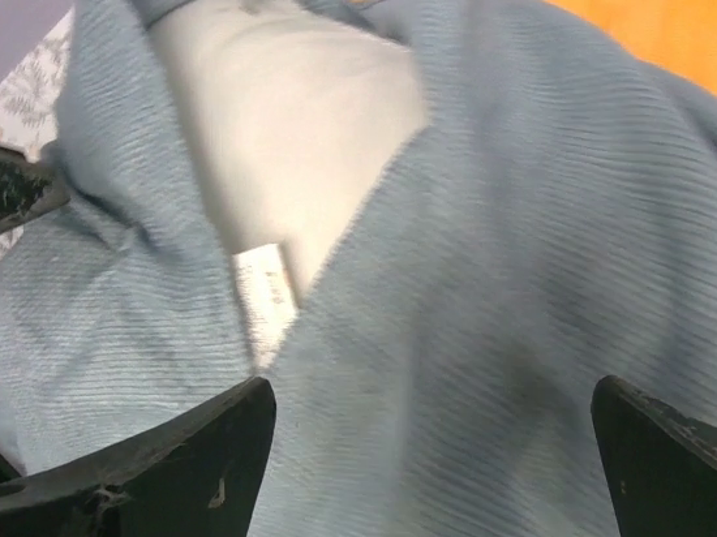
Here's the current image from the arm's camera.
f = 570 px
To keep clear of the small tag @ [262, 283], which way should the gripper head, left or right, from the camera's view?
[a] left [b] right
[b]
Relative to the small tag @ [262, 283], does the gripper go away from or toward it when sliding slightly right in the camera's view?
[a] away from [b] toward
[a]
